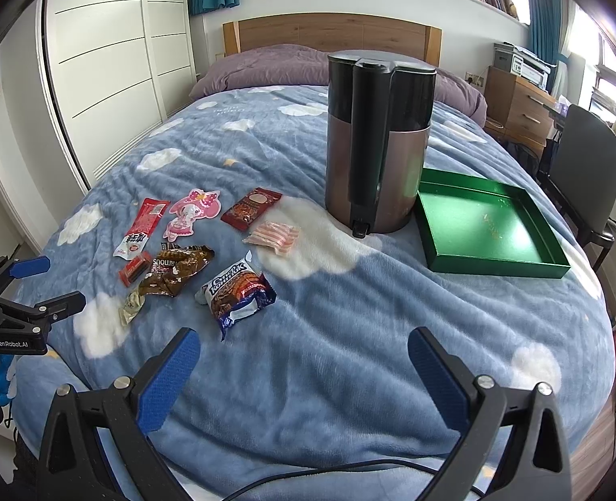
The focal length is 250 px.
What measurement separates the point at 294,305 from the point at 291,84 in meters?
1.167

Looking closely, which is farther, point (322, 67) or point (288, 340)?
point (322, 67)

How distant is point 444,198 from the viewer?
0.397 m

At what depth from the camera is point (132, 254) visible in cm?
32.7

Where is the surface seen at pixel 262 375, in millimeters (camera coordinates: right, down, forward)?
(-43, 119, 213)

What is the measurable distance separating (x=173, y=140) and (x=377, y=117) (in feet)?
2.243

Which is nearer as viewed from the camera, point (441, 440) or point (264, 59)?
point (441, 440)

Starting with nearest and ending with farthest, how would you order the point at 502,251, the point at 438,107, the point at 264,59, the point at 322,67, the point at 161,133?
the point at 502,251 → the point at 161,133 → the point at 438,107 → the point at 322,67 → the point at 264,59

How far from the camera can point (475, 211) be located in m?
0.370

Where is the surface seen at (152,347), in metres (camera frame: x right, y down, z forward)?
(-0.182, 0.112, 0.232)

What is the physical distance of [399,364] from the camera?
210 millimetres

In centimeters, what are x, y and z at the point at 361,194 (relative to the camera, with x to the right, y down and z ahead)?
(5.4, -5.6, 24.0)

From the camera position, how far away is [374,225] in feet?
1.084

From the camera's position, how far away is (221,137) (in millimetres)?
580

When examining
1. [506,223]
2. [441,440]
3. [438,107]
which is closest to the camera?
[441,440]

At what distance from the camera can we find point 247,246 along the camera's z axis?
0.323 meters

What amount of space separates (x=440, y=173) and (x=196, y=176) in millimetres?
475

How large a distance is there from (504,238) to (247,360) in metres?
0.433

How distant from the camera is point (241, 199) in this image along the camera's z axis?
0.381m

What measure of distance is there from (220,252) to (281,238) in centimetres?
8.4

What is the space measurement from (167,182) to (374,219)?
412 mm

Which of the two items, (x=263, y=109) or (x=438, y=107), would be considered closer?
(x=263, y=109)

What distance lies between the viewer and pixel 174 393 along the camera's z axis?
75 millimetres
